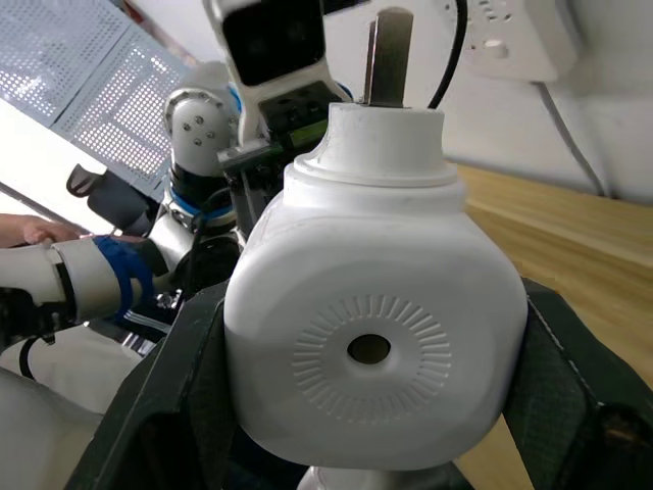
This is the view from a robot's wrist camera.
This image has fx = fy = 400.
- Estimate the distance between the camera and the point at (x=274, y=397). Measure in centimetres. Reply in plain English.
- The estimated depth of the point at (x=274, y=397) from the camera is 7.8 centimeters.
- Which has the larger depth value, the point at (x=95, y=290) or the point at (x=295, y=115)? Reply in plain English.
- Given the point at (x=95, y=290) and the point at (x=295, y=115), the farther one from the lens is the point at (x=95, y=290).
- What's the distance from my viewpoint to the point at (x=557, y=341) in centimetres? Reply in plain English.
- The point at (x=557, y=341) appears at a camera distance of 6.7 centimeters.
